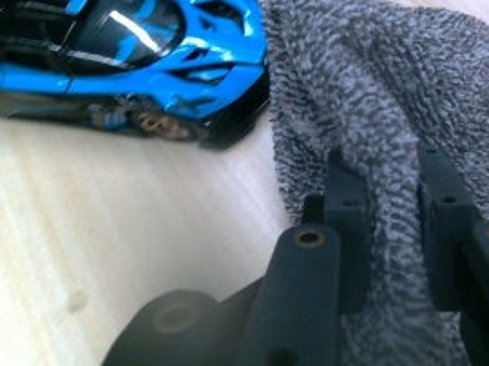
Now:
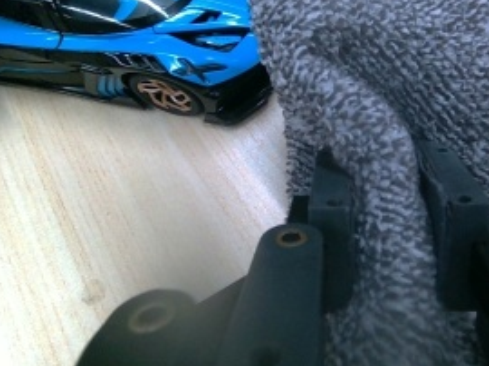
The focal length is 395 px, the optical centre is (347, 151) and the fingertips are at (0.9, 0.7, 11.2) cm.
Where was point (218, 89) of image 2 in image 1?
[209, 119]
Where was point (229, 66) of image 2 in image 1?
[217, 98]
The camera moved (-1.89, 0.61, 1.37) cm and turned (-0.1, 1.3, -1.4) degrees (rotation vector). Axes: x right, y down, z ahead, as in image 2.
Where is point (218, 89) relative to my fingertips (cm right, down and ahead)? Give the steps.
Same point in image 1: (209, 119)
Lens distortion: small
Without the rotation = (209, 119) rotated by (0.1, -1.3, 1.4) degrees = (200, 115)
Shift in y = 115 − 89 = 26 px
Pixels from centre = 115 − 151 = -36 px
Depth = (focal length × move down − pixels from centre × move ahead) ÷ shift = (395 × 0.61 − (-36) × 1.37) ÷ 26 = (240.95 − (-49.32)) ÷ 26 = 290.27 ÷ 26 = 11.2 cm
Right of the camera = (x − centre x) × depth ÷ focal length = (218 − 347) × 11.2 ÷ 395 = -3.7 cm
Down from the camera = (y − centre y) × depth ÷ focal length = (89 − 151) × 11.2 ÷ 395 = -1.8 cm
Offset = (right, down, depth) − fingertips = (-3.7, -1.8, 11.2) − (0.9, 0.7, 11.2) = (-4.6, -2.5, 0.0) cm
Between the fingers? no
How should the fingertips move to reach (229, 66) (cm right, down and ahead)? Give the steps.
Same point in image 1: (217, 98)
Lens distortion: small
Without the rotation = (217, 98) rotated by (0.1, -1.3, 1.4) degrees = (208, 94)
Shift in y = 94 − 66 = 28 px
Pixels from centre = 94 − 151 = -57 px
Depth = (focal length × move down − pixels from centre × move ahead) ÷ shift = (395 × 0.61 − (-57) × 1.37) ÷ 28 = (240.95 − (-78.09)) ÷ 28 = 319.04 ÷ 28 = 11.4 cm
Right of the camera = (x − centre x) × depth ÷ focal length = (229 − 347) × 11.4 ÷ 395 = -3.4 cm
Down from the camera = (y − centre y) × depth ÷ focal length = (66 − 151) × 11.4 ÷ 395 = -2.5 cm
Offset = (right, down, depth) − fingertips = (-3.4, -2.5, 11.4) − (0.9, 0.7, 11.2) = (-4.3, -3.2, 0.2) cm
Between the fingers? no
